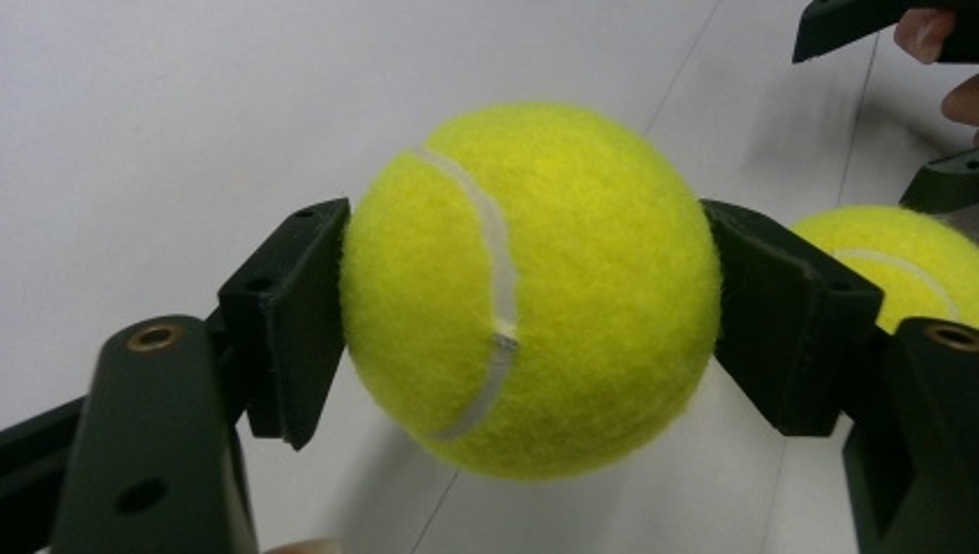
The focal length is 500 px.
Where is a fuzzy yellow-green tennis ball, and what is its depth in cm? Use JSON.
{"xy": [532, 278], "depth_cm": 7.2}
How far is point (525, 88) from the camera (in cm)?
22.8
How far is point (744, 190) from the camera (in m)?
0.224
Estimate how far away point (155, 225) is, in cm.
16.4
